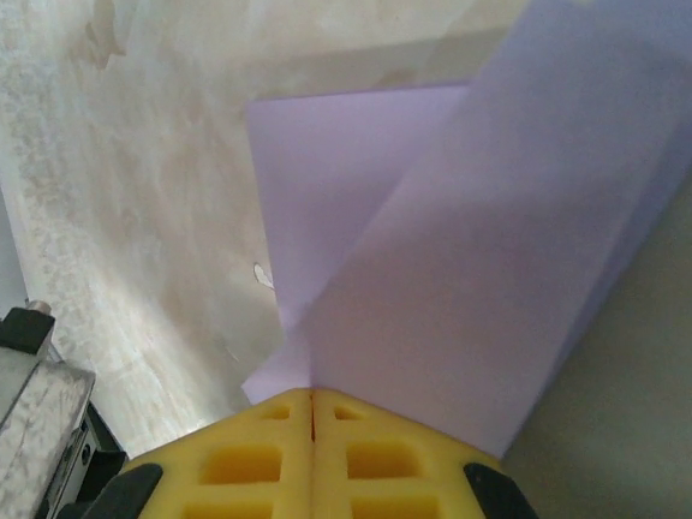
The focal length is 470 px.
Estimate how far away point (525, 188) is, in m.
0.06
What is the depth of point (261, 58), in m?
0.11
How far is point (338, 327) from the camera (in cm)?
8.4
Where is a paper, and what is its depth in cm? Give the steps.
Position in the image: (477, 275)
Edge pixels: (418, 154), (610, 285)
Size in pixels = sqrt((610 - 418)^2 + (285 - 154)^2) = 232 px
Physical size: about 3.2 cm
Distance from the camera = focal length * physical size / size in pixels = 470 * 3.2 / 232 = 6.5 cm
